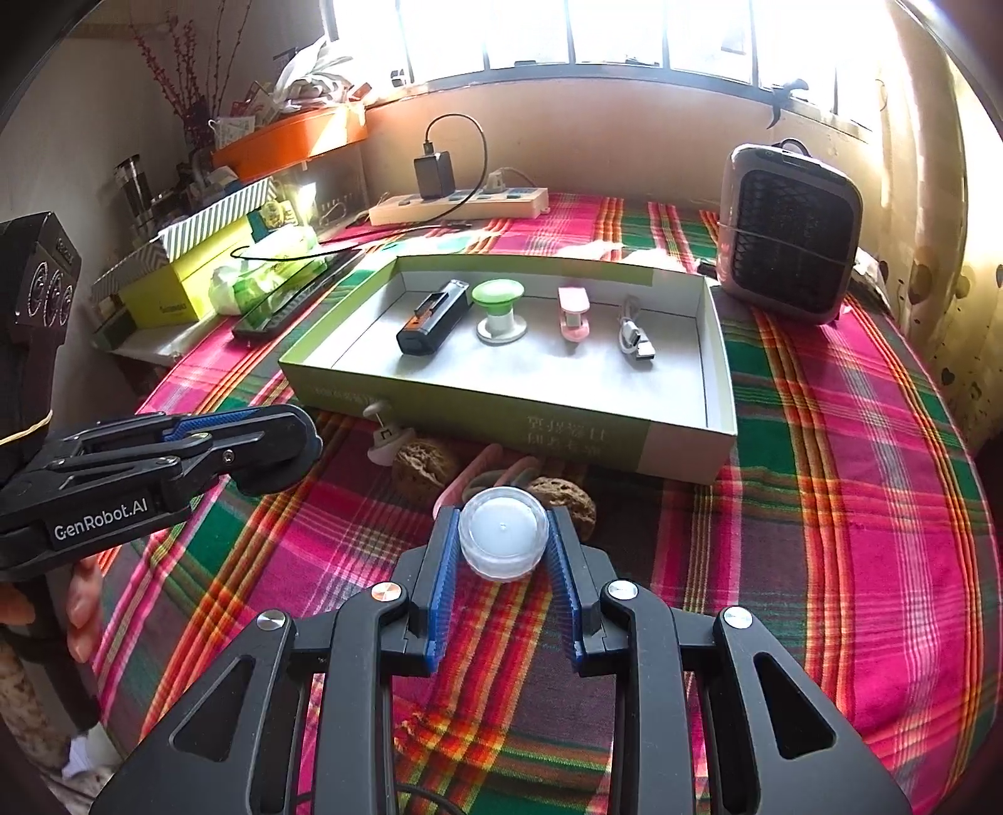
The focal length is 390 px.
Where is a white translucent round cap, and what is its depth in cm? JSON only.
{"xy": [502, 543], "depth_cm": 10.8}
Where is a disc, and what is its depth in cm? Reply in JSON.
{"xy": [276, 467], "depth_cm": 14.1}
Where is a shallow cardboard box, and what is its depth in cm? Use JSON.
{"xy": [565, 433], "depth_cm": 16.1}
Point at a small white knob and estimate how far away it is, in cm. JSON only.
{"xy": [383, 433], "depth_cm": 17.9}
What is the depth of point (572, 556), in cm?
8.9
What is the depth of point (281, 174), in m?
0.44
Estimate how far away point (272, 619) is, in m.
0.06
